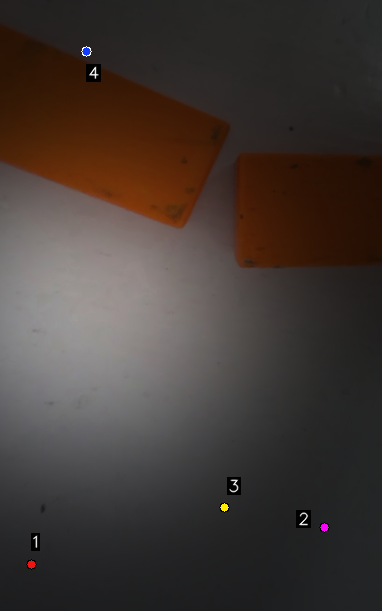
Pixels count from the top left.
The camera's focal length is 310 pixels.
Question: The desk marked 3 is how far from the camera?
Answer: ~11.4 centimetres

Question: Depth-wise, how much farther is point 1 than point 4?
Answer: ~4.8 centimetres

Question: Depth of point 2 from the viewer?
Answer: ~11.6 centimetres

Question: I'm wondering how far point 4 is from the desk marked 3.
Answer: ~13.6 centimetres

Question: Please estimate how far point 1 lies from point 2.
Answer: ~8.2 centimetres

